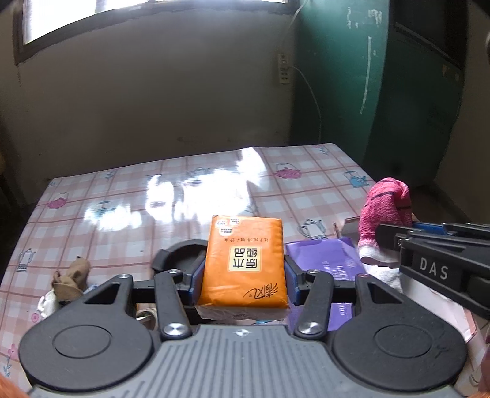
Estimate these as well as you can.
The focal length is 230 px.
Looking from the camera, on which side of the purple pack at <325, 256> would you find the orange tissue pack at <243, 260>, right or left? Left.
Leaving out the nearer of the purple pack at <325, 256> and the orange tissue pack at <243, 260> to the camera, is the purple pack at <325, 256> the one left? Yes.
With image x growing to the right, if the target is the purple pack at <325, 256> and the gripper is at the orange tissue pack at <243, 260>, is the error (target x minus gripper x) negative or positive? Positive.
